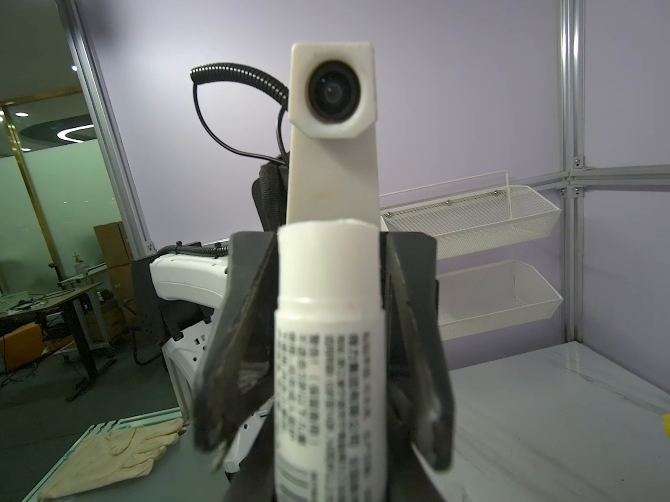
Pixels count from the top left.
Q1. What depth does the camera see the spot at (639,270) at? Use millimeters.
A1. The depth is 600 millimeters.

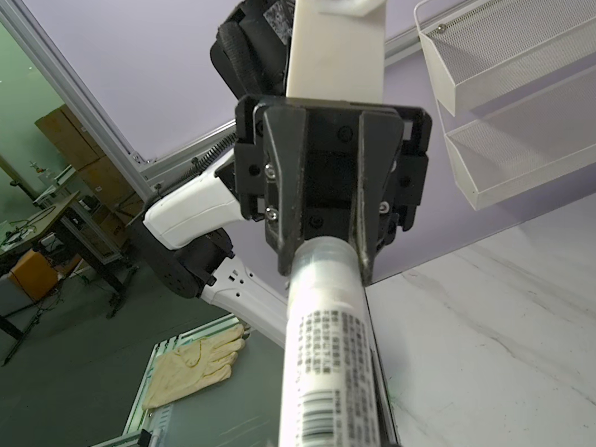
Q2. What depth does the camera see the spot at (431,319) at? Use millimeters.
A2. The depth is 674 millimeters.

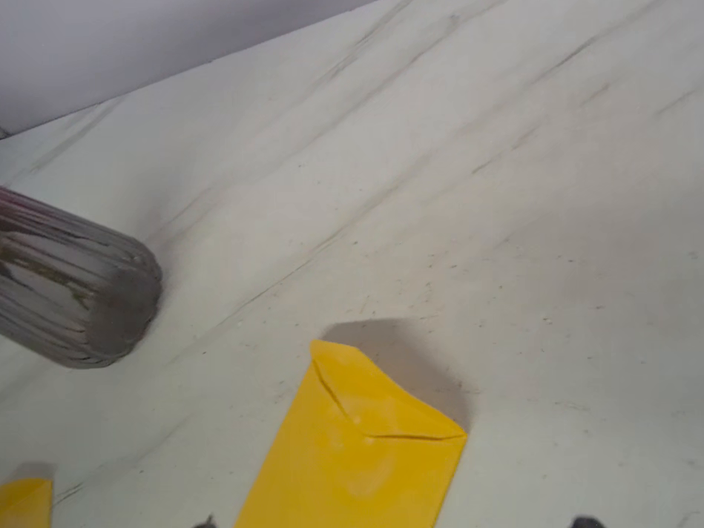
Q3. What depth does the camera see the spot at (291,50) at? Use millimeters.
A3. The depth is 470 millimeters.

